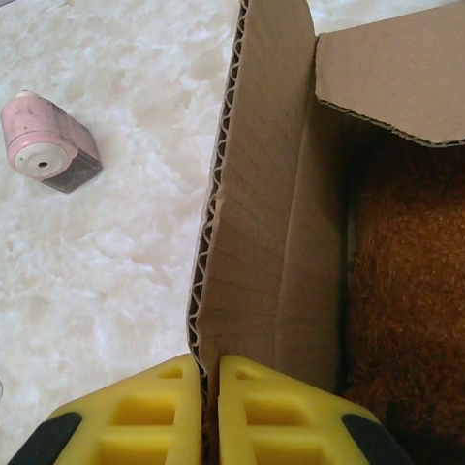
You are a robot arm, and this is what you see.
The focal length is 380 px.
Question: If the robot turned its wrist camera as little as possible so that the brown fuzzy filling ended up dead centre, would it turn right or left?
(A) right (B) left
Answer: A

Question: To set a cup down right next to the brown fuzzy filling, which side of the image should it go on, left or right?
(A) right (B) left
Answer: A

